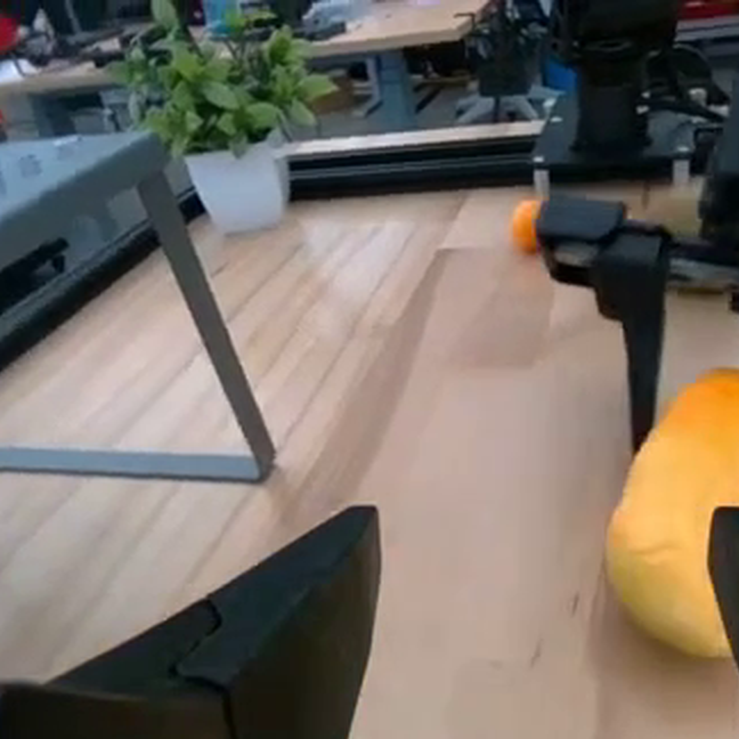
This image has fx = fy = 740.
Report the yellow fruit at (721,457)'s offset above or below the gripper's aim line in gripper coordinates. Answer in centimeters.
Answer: In the gripper's own frame, the vertical correction needed to align with the yellow fruit at (721,457) is 4.1 centimeters down.
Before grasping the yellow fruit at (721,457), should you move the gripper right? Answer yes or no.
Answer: yes
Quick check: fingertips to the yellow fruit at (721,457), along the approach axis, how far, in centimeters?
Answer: Moving straight along its axis, the tool tip reaches the level of the yellow fruit at (721,457) after 13.1 centimeters.
